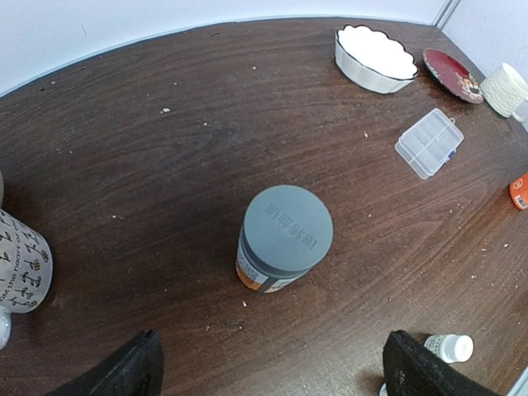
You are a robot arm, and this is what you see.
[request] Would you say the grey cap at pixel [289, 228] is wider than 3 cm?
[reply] yes
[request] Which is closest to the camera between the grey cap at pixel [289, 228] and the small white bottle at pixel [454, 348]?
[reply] grey cap
